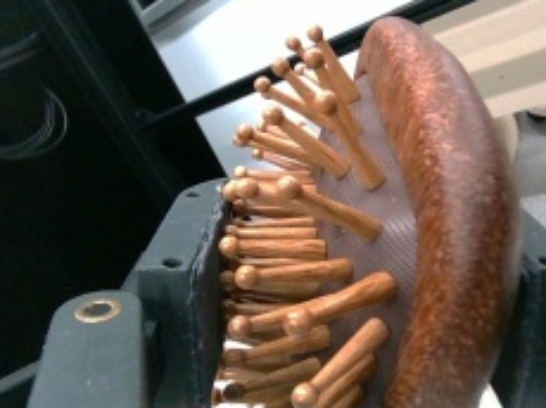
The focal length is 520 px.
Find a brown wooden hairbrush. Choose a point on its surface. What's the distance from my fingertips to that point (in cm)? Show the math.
Where the fingertips would meet: pixel (335, 229), depth: about 11.2 cm
Brown wooden hairbrush: pixel (369, 307), depth: about 8.1 cm
Ahead = object depth - fingertip depth = 8.1 - 11.2 = -3.1 cm
Right of the fingertips: about 0.3 cm
Down from the fingertips: about 1.0 cm
Total distance = sqrt(ahead^2 + right^2 + down^2) = sqrt((-3.1)^2 + 0.3^2 + 1.0^2) = 3.3 cm
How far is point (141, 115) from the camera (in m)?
1.409
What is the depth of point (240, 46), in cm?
145.1
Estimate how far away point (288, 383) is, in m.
0.089
